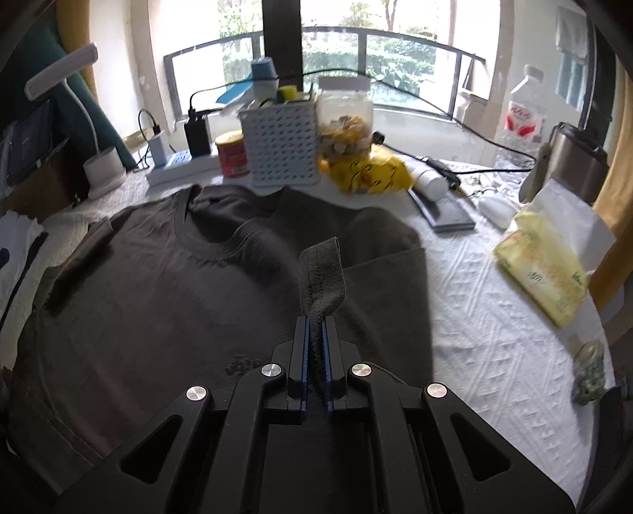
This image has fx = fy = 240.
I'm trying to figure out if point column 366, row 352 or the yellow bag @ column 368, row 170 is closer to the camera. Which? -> point column 366, row 352
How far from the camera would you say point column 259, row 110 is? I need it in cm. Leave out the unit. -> 24.3
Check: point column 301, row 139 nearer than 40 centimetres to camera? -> Yes
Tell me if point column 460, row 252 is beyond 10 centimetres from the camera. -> Yes
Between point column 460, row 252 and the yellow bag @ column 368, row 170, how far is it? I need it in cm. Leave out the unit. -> 14.0
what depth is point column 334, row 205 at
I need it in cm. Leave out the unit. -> 26.3
